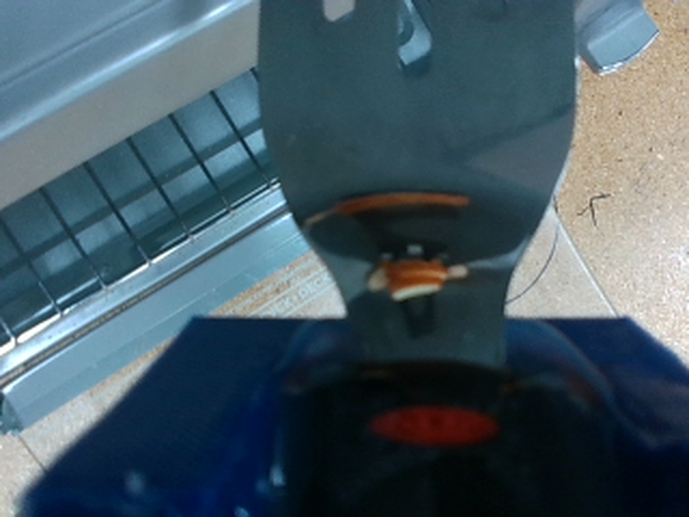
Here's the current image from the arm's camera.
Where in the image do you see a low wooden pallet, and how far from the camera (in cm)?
not in the image

